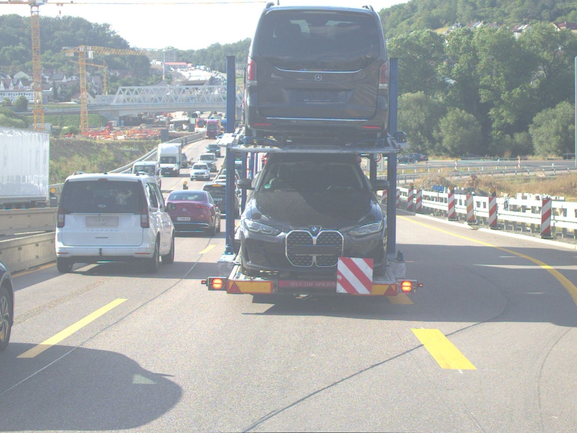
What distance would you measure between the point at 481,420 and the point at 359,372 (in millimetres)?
2169

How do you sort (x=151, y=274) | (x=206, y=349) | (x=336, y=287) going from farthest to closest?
(x=151, y=274)
(x=336, y=287)
(x=206, y=349)

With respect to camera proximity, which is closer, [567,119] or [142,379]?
[142,379]

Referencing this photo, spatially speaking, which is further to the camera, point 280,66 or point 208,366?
point 280,66

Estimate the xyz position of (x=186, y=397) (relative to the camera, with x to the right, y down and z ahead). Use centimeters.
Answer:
(-73, 128, 887)

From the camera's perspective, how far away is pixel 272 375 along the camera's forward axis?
10000 millimetres

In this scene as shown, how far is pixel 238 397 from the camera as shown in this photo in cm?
887

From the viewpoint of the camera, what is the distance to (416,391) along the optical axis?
9401 millimetres

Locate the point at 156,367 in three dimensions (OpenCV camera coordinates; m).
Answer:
(-1.12, 1.27, 10.50)

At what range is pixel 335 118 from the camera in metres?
15.3

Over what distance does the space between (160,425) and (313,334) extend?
4934 mm

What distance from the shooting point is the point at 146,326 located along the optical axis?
533 inches

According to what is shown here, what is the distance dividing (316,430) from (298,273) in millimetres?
8668

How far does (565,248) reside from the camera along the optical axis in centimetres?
3117

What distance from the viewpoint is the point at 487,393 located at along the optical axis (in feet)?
30.8

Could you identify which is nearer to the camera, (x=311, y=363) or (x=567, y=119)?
(x=311, y=363)

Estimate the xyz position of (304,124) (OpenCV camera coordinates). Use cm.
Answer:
(19, -113, 1527)

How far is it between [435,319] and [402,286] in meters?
0.71

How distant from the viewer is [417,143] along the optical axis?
15.8 metres

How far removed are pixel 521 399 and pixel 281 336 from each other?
4030mm

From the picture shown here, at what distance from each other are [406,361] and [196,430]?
3633 mm

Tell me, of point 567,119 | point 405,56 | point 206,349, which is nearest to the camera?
point 206,349

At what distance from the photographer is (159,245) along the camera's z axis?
2181 cm
